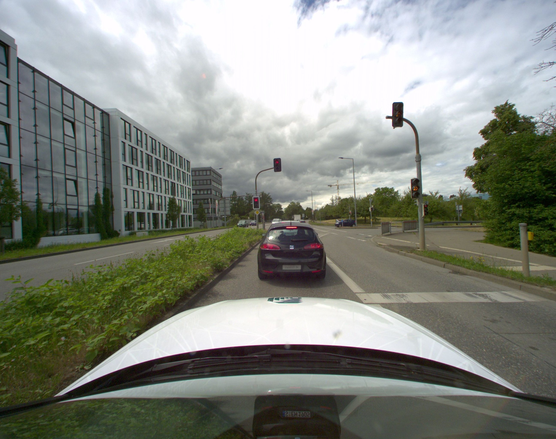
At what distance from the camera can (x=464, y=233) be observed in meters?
16.9

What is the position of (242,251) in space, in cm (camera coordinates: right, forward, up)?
(-162, 865, -135)

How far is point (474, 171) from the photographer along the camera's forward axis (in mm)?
19830

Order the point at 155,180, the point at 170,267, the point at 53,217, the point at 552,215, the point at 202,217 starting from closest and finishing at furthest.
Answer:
the point at 170,267 → the point at 552,215 → the point at 53,217 → the point at 155,180 → the point at 202,217

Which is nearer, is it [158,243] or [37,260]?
[37,260]

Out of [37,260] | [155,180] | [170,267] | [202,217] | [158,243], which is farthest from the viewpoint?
[202,217]

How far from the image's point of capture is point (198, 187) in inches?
2881

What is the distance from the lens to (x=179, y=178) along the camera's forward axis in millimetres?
49364

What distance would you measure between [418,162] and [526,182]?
443cm

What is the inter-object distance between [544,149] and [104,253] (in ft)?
67.5

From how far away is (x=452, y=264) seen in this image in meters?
6.07

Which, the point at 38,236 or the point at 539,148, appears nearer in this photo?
the point at 539,148

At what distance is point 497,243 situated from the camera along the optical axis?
35.3ft

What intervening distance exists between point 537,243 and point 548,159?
3.35 m

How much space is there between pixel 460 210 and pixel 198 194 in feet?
238

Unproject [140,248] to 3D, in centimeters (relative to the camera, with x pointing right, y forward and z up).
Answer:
(-820, 1208, -176)

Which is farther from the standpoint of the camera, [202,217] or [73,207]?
[202,217]

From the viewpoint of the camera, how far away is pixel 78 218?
83.0 ft

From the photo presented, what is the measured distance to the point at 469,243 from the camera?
37.7ft

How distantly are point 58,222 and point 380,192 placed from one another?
227 ft

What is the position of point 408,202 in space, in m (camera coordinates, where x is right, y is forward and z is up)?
(28.90, 47.51, 3.61)

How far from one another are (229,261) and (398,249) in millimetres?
7311

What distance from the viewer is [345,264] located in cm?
689
